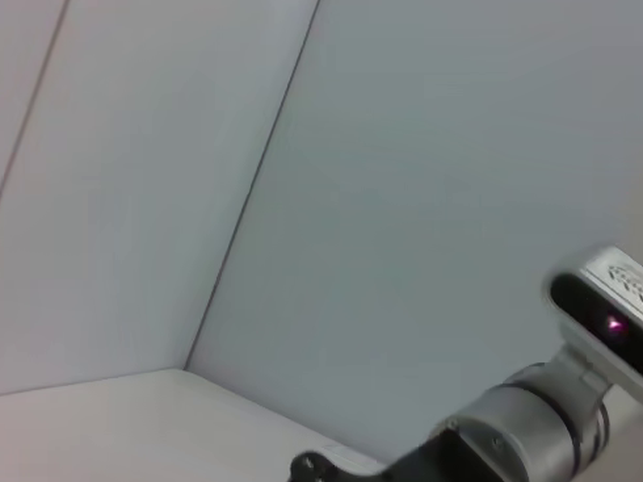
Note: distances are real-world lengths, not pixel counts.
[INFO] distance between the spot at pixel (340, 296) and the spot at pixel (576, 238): 258 mm
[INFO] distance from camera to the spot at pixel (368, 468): 825 mm
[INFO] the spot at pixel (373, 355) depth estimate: 877 mm
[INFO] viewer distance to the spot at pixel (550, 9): 841 mm
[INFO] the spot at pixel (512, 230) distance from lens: 842 mm
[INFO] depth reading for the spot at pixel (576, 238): 825 mm
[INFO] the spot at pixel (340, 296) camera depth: 891 mm
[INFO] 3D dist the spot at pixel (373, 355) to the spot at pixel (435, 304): 89 mm
